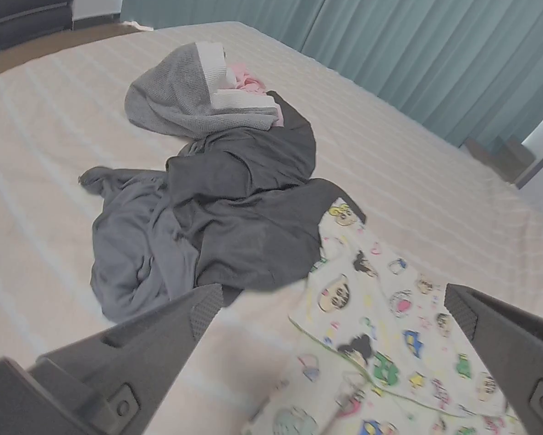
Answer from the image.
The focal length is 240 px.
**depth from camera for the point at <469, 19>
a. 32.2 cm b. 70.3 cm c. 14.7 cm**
b

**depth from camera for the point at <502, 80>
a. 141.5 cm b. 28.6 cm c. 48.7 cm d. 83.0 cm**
d

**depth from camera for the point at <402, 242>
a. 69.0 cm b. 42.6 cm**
b

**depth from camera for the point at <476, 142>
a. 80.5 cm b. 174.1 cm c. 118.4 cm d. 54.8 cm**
c

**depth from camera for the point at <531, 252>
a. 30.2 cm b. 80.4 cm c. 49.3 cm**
c

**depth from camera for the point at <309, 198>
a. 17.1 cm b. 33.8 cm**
b

